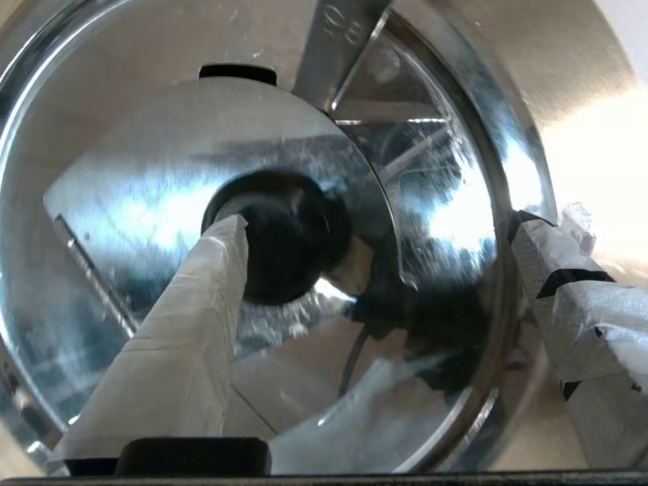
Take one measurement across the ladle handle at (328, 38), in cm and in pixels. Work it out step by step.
Physical size ≈ 1.9 cm
Edges: (309, 28), (358, 56)
Size in pixels = √((358 - 309)² + (56 - 28)²) = 56 px
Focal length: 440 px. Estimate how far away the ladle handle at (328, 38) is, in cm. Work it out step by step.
Depth = focal length · physical size / size in pixels = 440 · 1.9 / 56 = 14.9 cm
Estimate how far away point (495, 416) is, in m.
0.147
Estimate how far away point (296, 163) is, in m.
0.114
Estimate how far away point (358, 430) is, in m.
0.125
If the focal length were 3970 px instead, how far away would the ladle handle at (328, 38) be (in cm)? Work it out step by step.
Depth = focal length · physical size / size in pixels = 3970 · 1.9 / 56 = 134.7 cm
